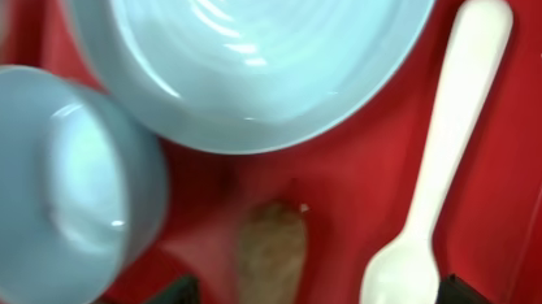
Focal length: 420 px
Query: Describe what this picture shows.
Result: A pale-blue plate or shallow dish, a pale-blue cup or bowl, a white spoon and a blurry brownish object lie on a red surface.
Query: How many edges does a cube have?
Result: 12 edges
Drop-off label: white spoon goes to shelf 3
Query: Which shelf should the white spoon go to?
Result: Shelf 3
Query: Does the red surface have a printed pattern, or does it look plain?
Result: It looks plain
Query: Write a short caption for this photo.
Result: Pale-blue dishes and a white spoon on a red surface.
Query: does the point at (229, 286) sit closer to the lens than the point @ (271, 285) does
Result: No
